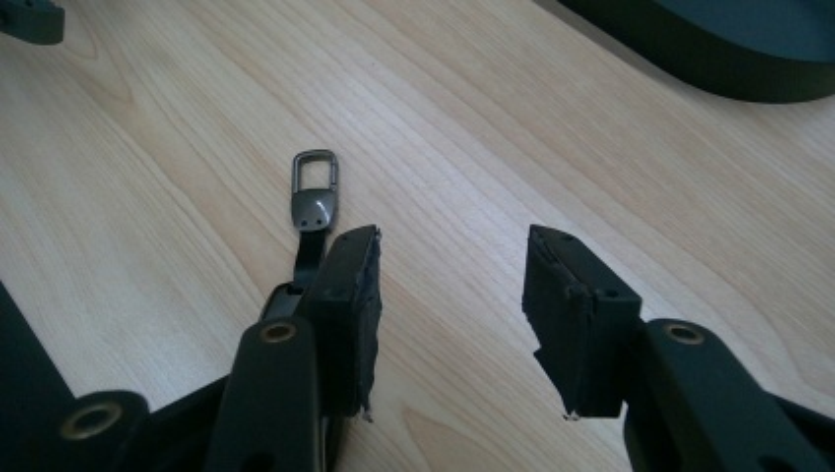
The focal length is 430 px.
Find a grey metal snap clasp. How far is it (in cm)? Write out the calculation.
Location: (314, 201)
Edge pixels: (292, 190), (335, 190)
Apparent span = 335 - 292 = 43 px
True span ≈ 2.0 cm
Distance = focal length · true span / apparent span = 430 · 2.0 / 43 = 20.0 cm
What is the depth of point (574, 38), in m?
0.22
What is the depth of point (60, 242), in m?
0.20
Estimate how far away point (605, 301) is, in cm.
7.0
